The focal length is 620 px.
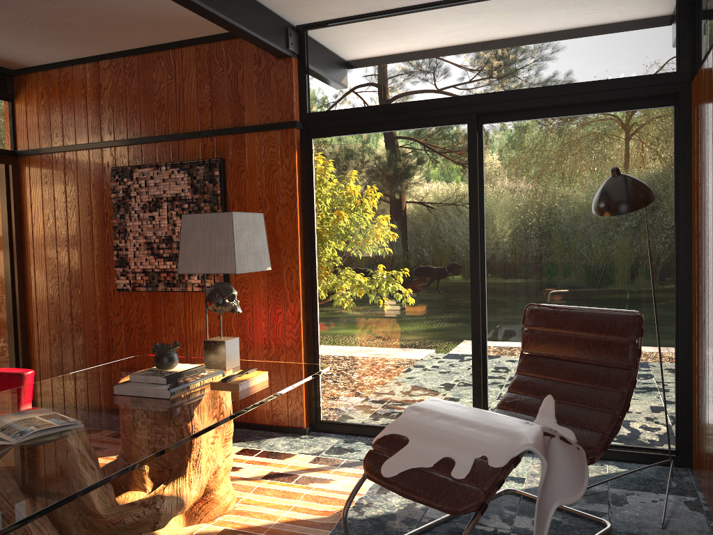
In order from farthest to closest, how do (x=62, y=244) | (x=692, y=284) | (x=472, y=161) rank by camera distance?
(x=62, y=244), (x=472, y=161), (x=692, y=284)

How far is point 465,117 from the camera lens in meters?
3.53

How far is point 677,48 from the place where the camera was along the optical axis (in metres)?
3.12

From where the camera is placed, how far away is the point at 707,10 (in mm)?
2828

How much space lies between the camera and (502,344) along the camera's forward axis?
357cm

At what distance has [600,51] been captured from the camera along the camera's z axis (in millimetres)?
3253

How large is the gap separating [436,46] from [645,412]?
2341 mm

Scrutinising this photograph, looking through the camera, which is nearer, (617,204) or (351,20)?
(617,204)

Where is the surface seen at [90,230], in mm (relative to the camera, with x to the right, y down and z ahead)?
(-1930, -266, 4486)

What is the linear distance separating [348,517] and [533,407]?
97cm

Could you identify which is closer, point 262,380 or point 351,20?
point 262,380

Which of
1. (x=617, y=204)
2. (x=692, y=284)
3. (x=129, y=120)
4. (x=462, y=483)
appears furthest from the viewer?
(x=129, y=120)

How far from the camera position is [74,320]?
15.1ft

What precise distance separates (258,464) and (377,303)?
116cm

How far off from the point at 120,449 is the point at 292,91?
2.62 meters

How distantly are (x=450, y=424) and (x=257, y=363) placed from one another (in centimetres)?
111

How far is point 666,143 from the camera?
3.20m

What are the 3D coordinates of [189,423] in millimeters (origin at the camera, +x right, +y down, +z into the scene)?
(-556, 517, 2052)

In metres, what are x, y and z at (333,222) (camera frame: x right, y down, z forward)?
(-0.14, -0.28, 3.87)

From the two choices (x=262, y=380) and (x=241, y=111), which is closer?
(x=262, y=380)

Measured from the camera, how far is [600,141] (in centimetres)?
332

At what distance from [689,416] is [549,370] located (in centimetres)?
90

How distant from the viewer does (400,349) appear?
375cm
